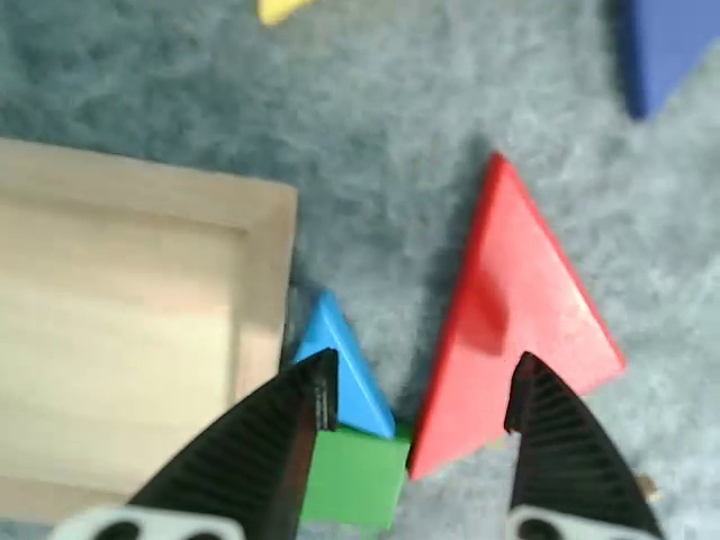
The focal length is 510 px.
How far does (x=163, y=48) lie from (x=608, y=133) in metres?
0.101

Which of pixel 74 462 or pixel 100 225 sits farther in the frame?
pixel 74 462

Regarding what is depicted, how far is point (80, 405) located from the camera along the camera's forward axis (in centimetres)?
14.9

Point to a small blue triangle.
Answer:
[339,371]

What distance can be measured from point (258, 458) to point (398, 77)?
83 millimetres

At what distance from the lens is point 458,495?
163 millimetres

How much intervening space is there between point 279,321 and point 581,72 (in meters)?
0.091

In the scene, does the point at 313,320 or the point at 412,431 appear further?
the point at 412,431

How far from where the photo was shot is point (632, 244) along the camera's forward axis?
127mm

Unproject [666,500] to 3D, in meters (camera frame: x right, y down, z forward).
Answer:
(0.094, 0.073, 0.162)

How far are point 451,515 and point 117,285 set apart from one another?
0.125 m

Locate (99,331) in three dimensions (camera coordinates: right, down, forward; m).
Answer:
(-0.074, 0.016, 0.138)

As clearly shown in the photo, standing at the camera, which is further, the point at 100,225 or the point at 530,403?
the point at 100,225

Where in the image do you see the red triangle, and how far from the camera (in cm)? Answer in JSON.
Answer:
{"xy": [511, 315], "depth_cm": 12.9}

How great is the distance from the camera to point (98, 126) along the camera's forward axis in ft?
0.388

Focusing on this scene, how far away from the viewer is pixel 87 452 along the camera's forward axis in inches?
6.12

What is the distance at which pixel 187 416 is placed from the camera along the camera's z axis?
149 mm

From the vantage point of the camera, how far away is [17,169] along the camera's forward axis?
114 millimetres

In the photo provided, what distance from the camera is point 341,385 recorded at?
0.447 ft
